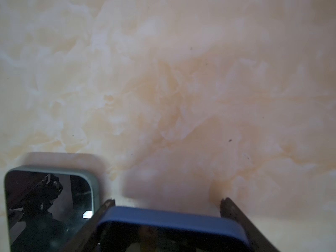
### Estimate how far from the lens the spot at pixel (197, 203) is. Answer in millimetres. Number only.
101

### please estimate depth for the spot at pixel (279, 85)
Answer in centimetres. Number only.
9.1

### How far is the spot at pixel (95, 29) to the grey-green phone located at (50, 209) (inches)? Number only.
4.9

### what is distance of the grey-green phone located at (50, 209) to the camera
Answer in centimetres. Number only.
10.1

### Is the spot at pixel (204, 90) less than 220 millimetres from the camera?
Yes

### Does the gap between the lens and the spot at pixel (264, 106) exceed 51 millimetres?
Yes

